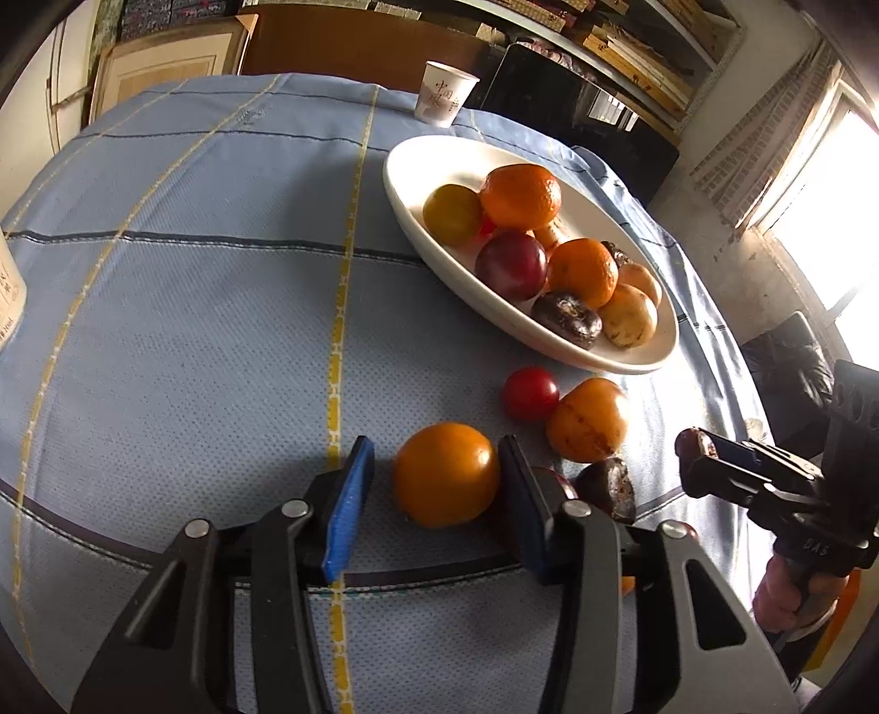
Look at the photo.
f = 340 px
Pushing the white oval plate at x=419, y=165 to the small red tomato at x=529, y=395 moves it, in depth from the camera, closer
the depth move for the paper cup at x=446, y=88 to reach the small red tomato at x=529, y=395, relative to the camera, is closer
The small red tomato at x=529, y=395 is the target; the vertical direction the paper cup needs to travel in the image is down.
Sliding the white oval plate at x=419, y=165 over to the small red tomato at x=529, y=395 would move it in the image in this vertical direction: down.
